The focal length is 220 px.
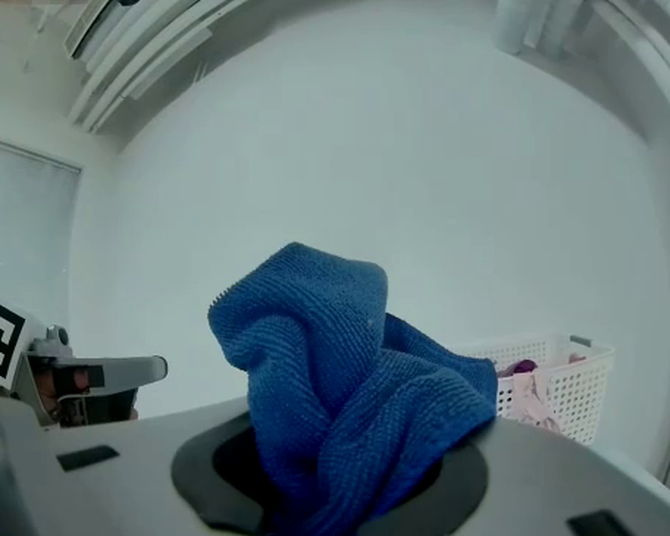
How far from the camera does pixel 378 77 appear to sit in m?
0.69

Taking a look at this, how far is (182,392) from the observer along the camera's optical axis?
825mm

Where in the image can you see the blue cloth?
[331, 382]

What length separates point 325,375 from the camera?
0.07m

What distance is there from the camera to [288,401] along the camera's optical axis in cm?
6.0

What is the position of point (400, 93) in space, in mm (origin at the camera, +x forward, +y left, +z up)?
(661, -233, 621)

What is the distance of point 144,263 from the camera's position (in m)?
1.01

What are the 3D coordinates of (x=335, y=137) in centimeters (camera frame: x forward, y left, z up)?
(72.0, -0.4, 46.0)

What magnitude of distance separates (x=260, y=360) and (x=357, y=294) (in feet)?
0.13

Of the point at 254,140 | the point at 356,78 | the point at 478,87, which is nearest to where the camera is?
the point at 478,87

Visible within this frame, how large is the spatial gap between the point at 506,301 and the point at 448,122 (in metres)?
0.57

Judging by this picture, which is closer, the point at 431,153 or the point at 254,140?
the point at 431,153

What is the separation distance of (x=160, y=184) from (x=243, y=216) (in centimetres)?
73.6

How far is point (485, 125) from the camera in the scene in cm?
56.6

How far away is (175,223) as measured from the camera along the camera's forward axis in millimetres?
938

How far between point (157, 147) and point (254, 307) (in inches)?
67.84

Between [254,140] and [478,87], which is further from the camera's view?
[254,140]

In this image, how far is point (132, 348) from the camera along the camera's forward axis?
1.00m
